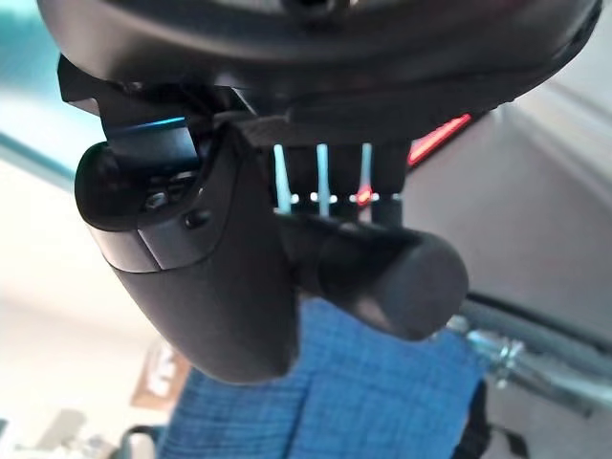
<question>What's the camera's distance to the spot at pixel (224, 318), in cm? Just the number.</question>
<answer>6.4</answer>
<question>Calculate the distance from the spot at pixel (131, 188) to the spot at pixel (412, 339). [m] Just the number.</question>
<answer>0.076</answer>
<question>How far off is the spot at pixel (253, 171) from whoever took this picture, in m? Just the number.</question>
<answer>0.065</answer>
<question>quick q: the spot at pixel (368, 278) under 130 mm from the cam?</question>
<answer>yes</answer>
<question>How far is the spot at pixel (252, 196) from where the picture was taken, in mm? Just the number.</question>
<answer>64</answer>
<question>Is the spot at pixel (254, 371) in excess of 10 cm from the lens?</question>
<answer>no</answer>
